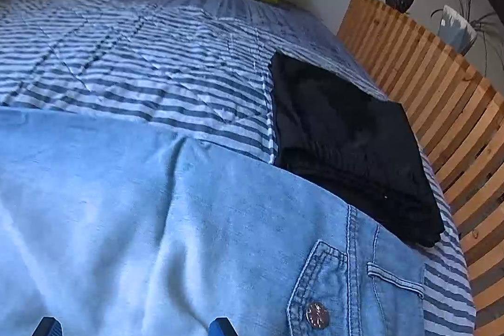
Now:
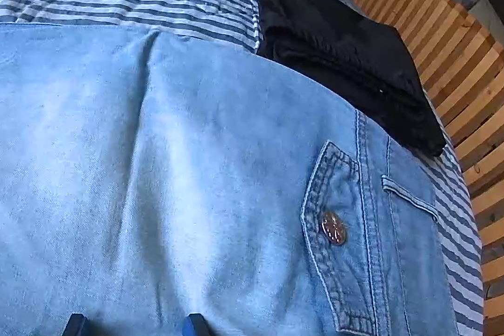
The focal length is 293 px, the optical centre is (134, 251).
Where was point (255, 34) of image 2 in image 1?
[270, 144]
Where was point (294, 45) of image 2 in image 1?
[308, 163]
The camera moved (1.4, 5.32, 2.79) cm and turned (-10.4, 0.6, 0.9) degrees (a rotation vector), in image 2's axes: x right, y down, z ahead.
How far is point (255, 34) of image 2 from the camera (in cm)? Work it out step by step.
Same point in image 1: (270, 144)
Lens distortion: too large to triangulate
Depth by eye ≈ 19.8 cm
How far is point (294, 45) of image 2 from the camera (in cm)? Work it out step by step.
Same point in image 1: (308, 163)
Lens distortion: too large to triangulate
Depth by eye ≈ 16.4 cm
